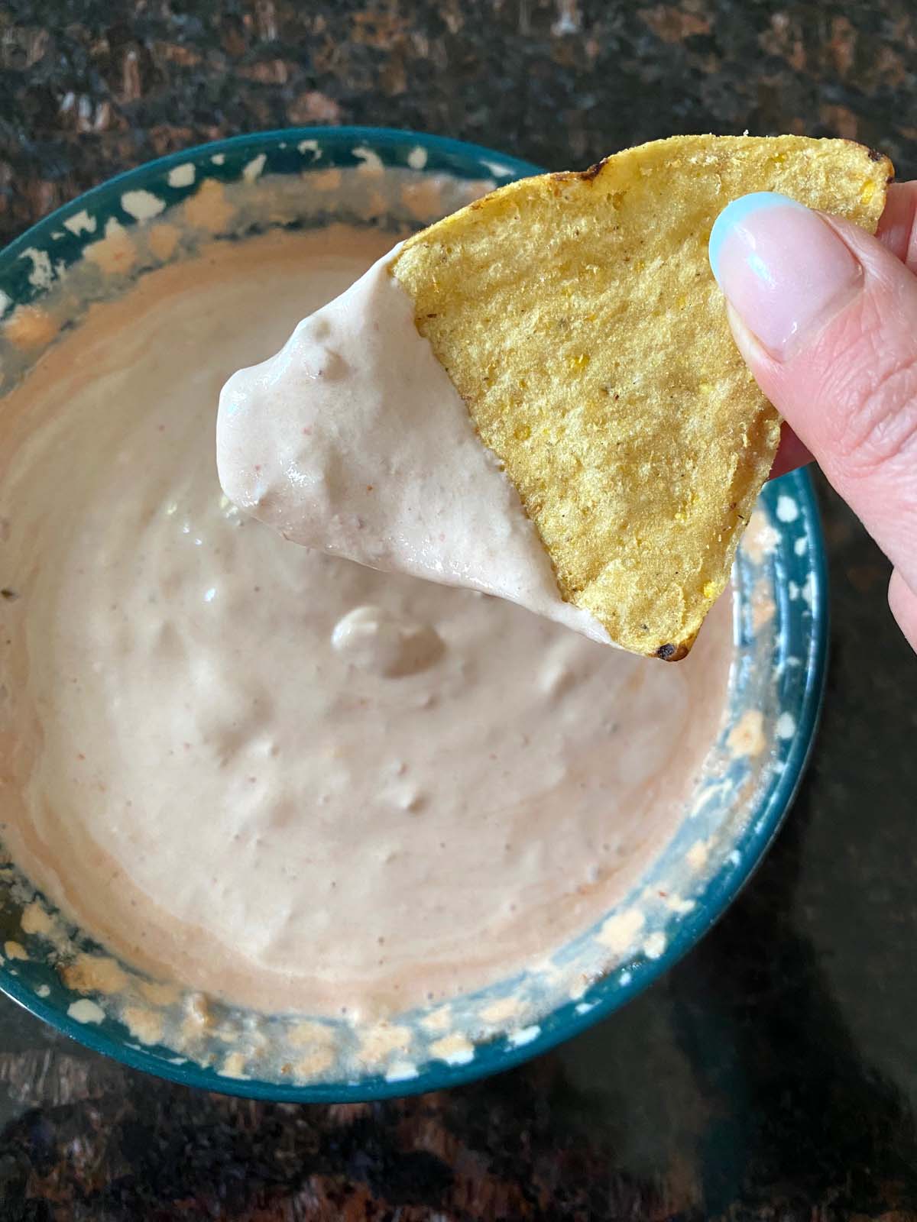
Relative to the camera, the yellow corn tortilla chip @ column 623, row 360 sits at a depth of 0.158 m.
